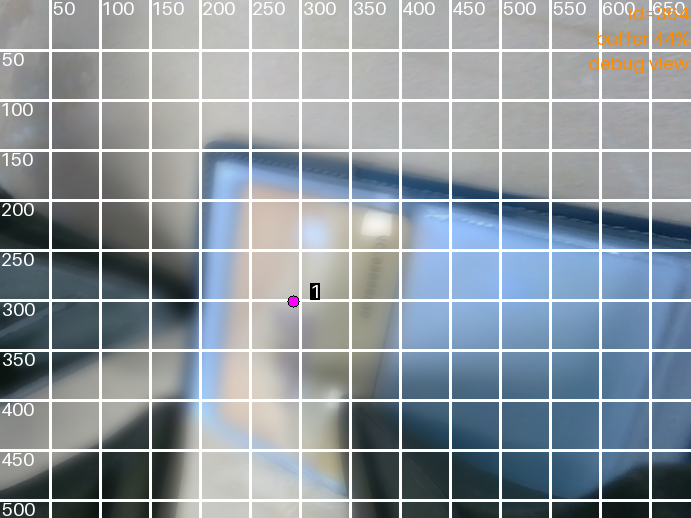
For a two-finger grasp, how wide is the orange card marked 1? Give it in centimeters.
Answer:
approx. 5.4 centimeters
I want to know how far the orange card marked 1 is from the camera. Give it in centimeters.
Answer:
approx. 16.5 centimeters
